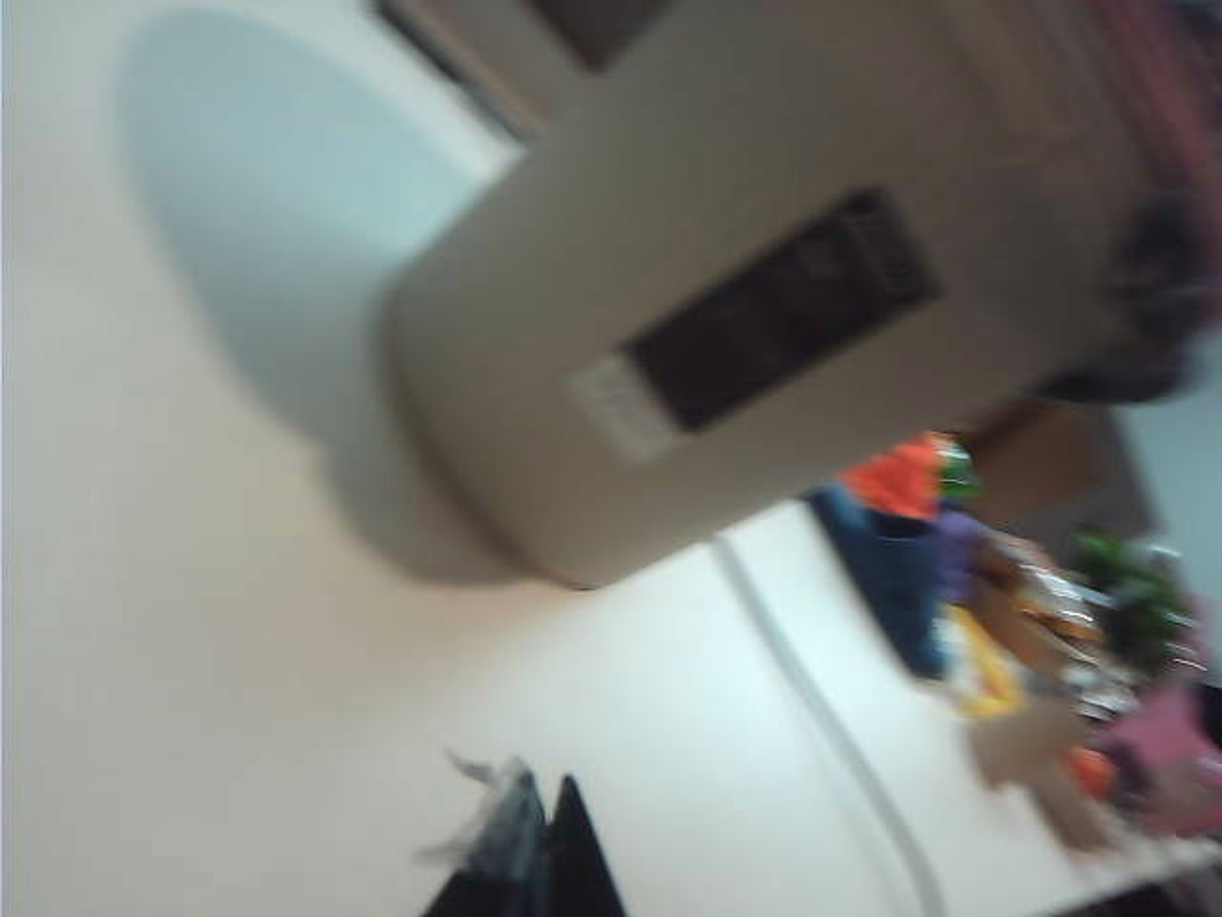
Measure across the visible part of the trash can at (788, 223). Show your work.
Actual size ≈ 26.8 cm
Endpoints: (410, 401), (1107, 75)
Size in the image = sqrt((1107 - 410)^2 + (401 - 75)^2) = 769 px
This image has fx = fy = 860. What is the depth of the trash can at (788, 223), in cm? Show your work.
Depth = focal length * actual size / size in the image = 860 * 26.8 / 769 = 30.0 cm
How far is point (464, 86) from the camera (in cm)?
64.0
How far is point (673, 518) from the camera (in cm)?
35.4
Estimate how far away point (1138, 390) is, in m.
0.299
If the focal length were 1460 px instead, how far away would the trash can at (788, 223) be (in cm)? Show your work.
Depth = focal length * actual size / size in the image = 1460 * 26.8 / 769 = 50.9 cm
